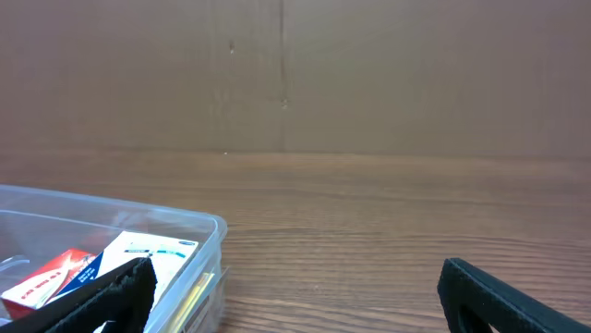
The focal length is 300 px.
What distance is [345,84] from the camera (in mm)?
578

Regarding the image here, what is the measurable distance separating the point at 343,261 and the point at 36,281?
0.320 meters

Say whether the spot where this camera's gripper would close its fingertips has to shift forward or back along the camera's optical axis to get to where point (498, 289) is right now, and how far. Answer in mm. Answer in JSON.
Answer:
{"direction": "back", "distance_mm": 25}

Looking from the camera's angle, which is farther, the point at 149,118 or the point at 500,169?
the point at 149,118

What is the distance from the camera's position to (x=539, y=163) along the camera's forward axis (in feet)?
1.846

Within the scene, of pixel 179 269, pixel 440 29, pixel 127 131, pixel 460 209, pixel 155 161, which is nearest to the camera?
pixel 179 269

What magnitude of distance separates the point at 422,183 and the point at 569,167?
0.288m

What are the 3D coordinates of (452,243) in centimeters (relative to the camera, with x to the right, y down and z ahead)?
(20.2, 9.9, 37.5)

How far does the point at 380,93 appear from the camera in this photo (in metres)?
0.577

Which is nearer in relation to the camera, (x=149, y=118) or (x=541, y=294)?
(x=541, y=294)

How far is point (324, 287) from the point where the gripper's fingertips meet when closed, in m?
0.249

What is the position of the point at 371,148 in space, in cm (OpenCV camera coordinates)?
(16.4, -3.5, 62.5)

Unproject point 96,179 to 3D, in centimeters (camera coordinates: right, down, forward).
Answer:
(-37.3, 2.8, 56.5)

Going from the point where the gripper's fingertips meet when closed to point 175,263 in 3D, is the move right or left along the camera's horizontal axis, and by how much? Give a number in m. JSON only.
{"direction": "left", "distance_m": 0.099}

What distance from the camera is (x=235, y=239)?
39.8 centimetres

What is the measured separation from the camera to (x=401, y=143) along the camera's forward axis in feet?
2.008

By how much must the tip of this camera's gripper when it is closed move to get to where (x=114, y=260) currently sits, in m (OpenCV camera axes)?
(-0.155, 0.048, 0.163)

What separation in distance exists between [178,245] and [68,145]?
63.4cm

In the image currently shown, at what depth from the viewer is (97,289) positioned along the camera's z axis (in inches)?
2.79

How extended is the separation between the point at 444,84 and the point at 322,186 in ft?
0.986

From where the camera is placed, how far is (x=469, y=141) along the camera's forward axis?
593 mm

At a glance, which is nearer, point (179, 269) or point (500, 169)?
point (179, 269)

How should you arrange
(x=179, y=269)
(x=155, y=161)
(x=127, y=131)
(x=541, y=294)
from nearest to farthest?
(x=179, y=269) < (x=541, y=294) < (x=155, y=161) < (x=127, y=131)

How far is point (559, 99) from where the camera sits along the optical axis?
1.779ft

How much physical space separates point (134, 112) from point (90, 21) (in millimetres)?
188

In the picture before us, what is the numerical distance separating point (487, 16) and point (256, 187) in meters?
0.490

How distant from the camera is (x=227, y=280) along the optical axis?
13.16 inches
